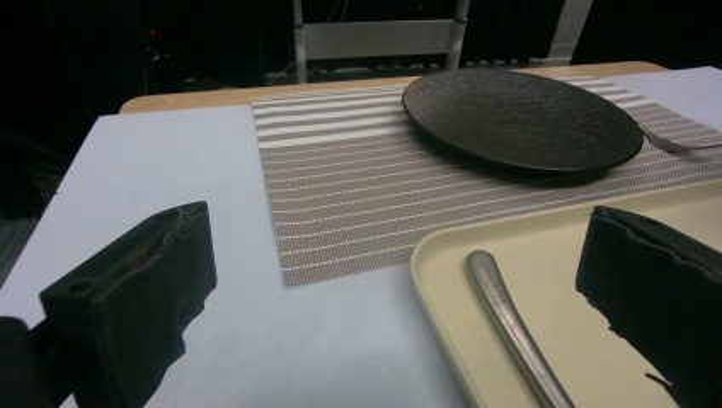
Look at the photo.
depth to point (50, 172) = 1178 millimeters
point (171, 170) distance from viewpoint = 283 millimeters
Distance (point (171, 170), point (627, 357)) = 309 millimeters
farther from viewpoint point (627, 357) vs point (19, 140) = point (19, 140)
est. distance point (50, 172) to point (176, 322) = 1469 millimeters
which farther point (358, 327) vs point (133, 211) = point (133, 211)
point (358, 327) → point (133, 211) length = 171 millimeters
point (176, 322) observed depth = 74 millimeters
